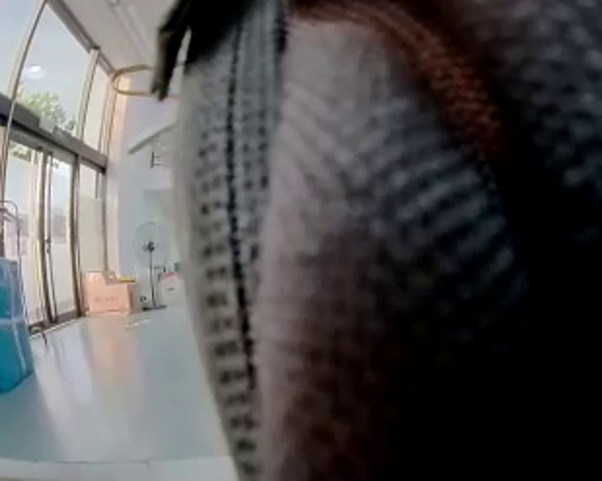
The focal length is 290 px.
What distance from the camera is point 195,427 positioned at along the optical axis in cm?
126.7

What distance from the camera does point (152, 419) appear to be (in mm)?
1374

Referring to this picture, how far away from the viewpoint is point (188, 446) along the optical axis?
3.604ft

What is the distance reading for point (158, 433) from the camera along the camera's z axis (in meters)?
1.23

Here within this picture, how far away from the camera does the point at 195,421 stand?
1.33m
